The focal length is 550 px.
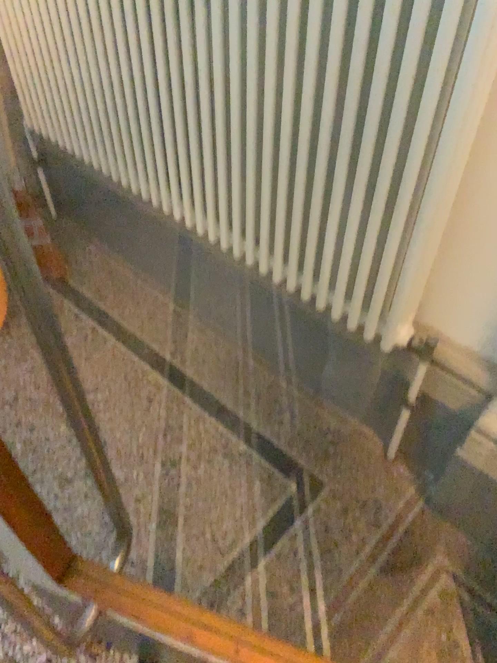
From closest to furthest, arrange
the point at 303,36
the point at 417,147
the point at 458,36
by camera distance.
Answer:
the point at 458,36 < the point at 417,147 < the point at 303,36

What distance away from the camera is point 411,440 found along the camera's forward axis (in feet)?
4.90

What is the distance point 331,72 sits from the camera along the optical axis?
0.94 metres

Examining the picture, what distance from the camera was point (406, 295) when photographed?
3.53ft

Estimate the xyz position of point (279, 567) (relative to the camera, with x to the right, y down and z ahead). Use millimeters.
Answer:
(77, 581, 1324)

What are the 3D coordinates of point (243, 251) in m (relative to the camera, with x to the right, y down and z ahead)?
(-0.01, -0.20, 1.48)

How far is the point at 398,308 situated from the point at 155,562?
838 mm

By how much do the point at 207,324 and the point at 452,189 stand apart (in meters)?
1.25

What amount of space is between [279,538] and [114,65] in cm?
123

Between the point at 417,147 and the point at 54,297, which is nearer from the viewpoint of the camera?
the point at 417,147

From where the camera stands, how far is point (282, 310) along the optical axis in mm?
1564

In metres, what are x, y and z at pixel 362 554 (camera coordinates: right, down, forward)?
(0.28, 0.56, 1.34)

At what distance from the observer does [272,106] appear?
109cm

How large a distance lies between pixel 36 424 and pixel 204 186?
0.83 meters

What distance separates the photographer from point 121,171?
1646mm

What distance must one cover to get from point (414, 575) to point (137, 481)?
0.73 m

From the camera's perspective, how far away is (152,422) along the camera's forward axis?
1.60 m

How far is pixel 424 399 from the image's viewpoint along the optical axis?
1.31 meters

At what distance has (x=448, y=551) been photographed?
133cm

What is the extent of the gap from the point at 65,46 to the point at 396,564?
5.09 feet

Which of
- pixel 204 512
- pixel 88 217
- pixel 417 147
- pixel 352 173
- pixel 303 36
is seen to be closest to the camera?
pixel 417 147

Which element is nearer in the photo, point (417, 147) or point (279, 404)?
point (417, 147)

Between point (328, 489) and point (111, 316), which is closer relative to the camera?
point (328, 489)
